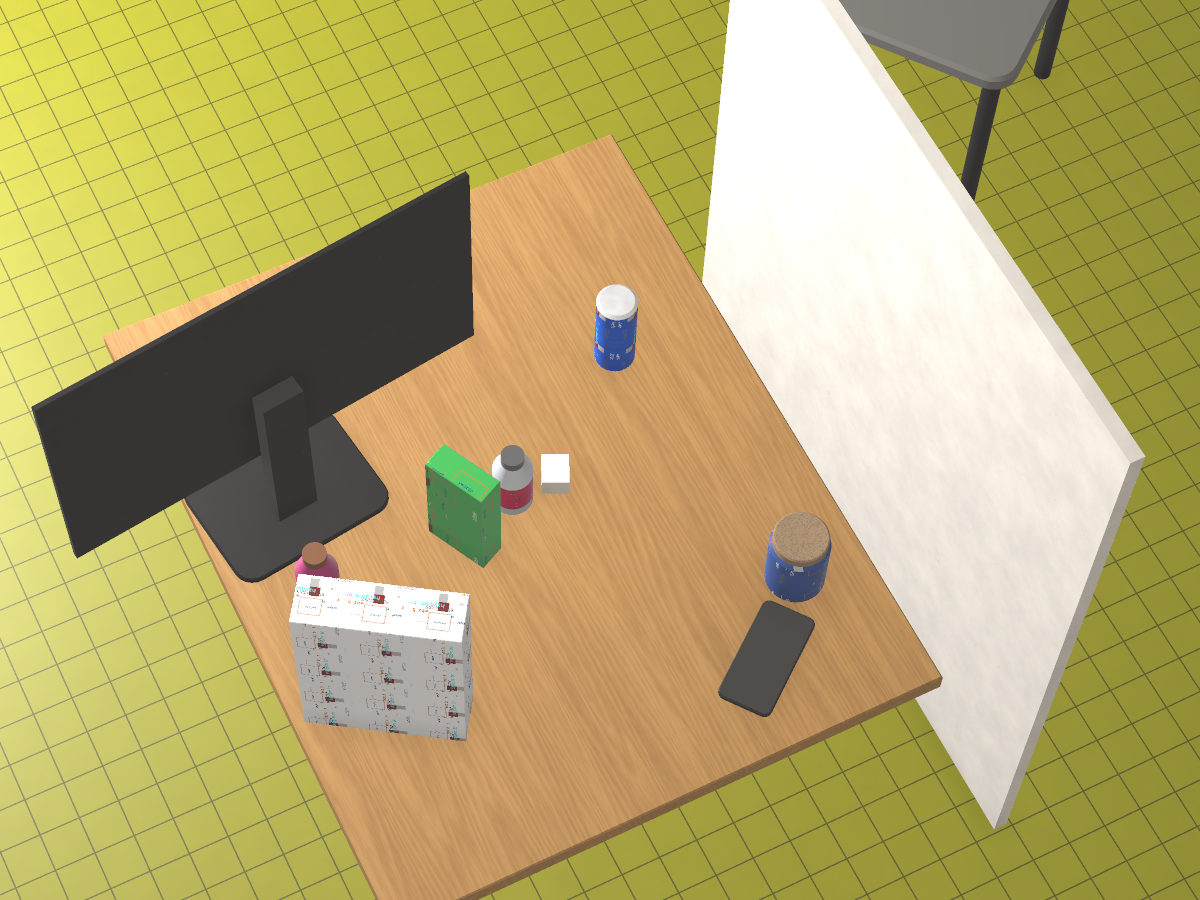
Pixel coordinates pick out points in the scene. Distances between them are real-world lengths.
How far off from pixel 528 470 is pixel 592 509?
11.6 cm

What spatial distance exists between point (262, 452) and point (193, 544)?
0.892 metres

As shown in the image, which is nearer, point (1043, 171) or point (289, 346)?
point (289, 346)

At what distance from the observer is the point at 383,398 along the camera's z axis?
3758 mm

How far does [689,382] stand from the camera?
3780mm

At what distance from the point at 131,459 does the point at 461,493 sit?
39.9 cm

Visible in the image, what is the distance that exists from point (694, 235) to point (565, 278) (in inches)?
33.97

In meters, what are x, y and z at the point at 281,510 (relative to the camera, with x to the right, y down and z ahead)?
(-0.395, 0.075, 3.635)

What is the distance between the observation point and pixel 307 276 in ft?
10.820

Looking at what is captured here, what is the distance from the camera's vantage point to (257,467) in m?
3.693

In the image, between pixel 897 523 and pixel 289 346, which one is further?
pixel 897 523

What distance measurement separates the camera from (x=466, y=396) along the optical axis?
3762 millimetres

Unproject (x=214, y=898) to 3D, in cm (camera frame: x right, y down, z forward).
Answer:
(-54.2, 63.1, 411.9)

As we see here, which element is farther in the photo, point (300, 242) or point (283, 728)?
point (300, 242)

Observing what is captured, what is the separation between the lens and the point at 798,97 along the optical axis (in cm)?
376.5

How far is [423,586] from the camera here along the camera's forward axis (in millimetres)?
3627

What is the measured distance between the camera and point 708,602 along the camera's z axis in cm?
362.5
